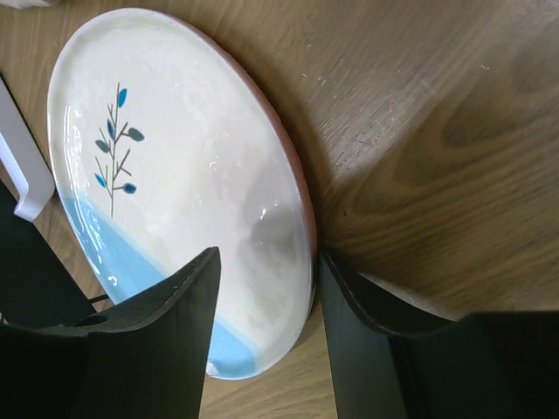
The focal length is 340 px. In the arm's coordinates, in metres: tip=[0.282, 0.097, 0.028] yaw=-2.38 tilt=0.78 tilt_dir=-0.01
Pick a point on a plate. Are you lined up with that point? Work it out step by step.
Plate: at (173, 157)
Going straight down, the gripper lands at: (278, 249)
Gap right in the image ≈ -0.064 m
Gap up in the image ≈ 0.036 m
Image right, in the arm's axes = (cos(yaw), sin(yaw)) = (cos(-2.38), sin(-2.38)) = (-0.724, -0.690)
Image up, in the arm's axes = (-sin(yaw), cos(yaw)) = (0.690, -0.724)
Move = gap right * image right + gap up * image up = -0.064 * (-0.724, -0.690) + 0.036 * (0.690, -0.724) = (0.071, 0.018) m
Target = tip + move = (0.282, 0.097) + (0.071, 0.018) = (0.353, 0.115) m
Distance to move = sqrt(0.071^2 + 0.018^2) = 0.073 m
Lined up (within 0.02 m)? 0.073 >= 0.02, so no
